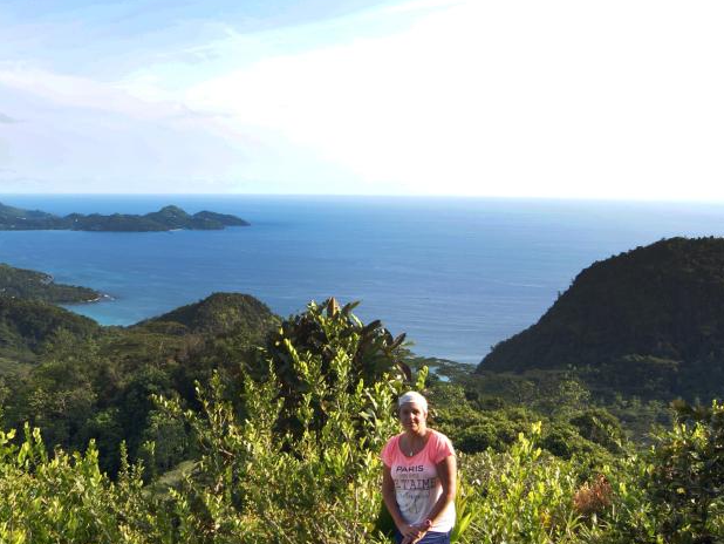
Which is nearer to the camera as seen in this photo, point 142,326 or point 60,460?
point 60,460

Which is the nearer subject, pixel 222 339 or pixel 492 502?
pixel 492 502

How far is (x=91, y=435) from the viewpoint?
35471 mm

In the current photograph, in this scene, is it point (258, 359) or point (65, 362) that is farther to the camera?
point (65, 362)

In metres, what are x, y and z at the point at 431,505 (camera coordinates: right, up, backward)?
(0.47, -1.57, -5.10)

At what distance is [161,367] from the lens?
41.0 metres

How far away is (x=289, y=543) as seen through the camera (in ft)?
19.9

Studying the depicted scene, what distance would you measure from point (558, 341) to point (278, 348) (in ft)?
212

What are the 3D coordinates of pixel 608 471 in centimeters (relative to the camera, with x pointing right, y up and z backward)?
(271, -219, -836)

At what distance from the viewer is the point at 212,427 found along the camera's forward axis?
765 centimetres

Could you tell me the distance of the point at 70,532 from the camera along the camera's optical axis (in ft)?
19.8

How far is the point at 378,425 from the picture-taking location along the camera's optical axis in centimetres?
705

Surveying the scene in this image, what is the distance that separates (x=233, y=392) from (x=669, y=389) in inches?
2161

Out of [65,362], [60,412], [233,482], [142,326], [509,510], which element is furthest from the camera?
[142,326]

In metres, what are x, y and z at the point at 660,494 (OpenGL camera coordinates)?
(1.85, -1.38, -4.74)

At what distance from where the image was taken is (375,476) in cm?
641

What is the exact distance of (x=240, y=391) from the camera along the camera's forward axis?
9.38m

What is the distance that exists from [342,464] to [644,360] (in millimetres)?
61877

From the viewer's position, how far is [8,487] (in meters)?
6.54

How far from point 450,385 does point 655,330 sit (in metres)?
32.0

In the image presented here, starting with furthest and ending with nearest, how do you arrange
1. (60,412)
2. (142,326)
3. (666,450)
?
1. (142,326)
2. (60,412)
3. (666,450)

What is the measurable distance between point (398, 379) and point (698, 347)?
6378cm

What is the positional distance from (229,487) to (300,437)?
175 cm
